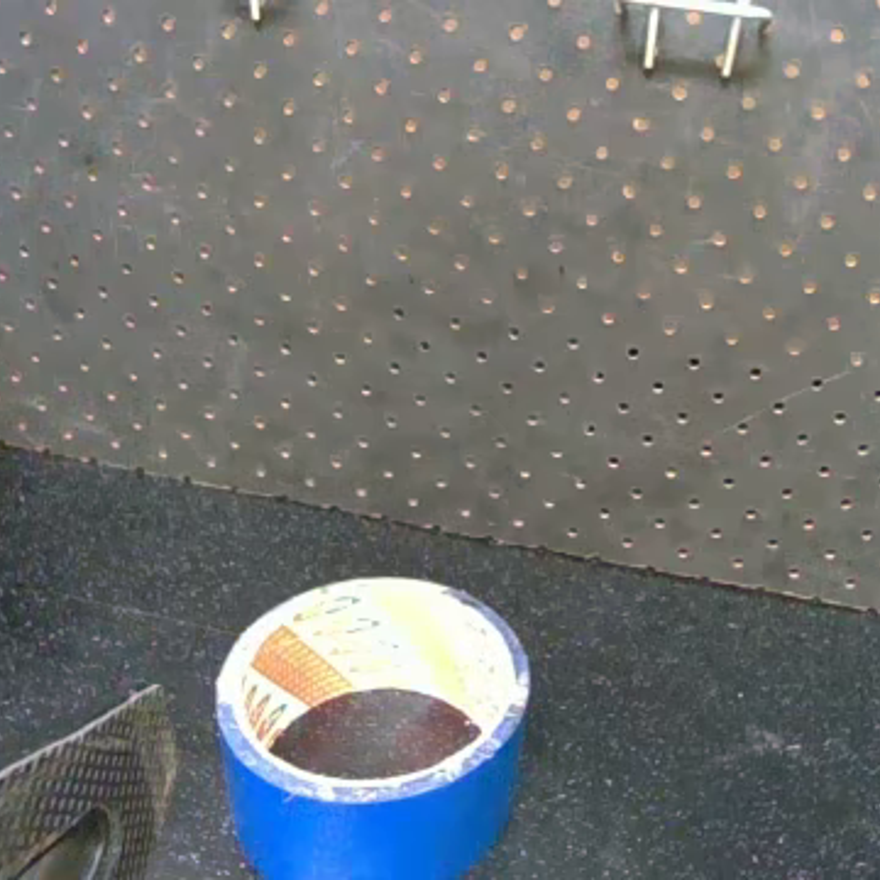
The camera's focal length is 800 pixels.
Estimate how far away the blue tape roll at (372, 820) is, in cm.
21.7
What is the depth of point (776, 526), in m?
0.358
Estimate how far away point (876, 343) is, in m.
0.319
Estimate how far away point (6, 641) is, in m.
0.298
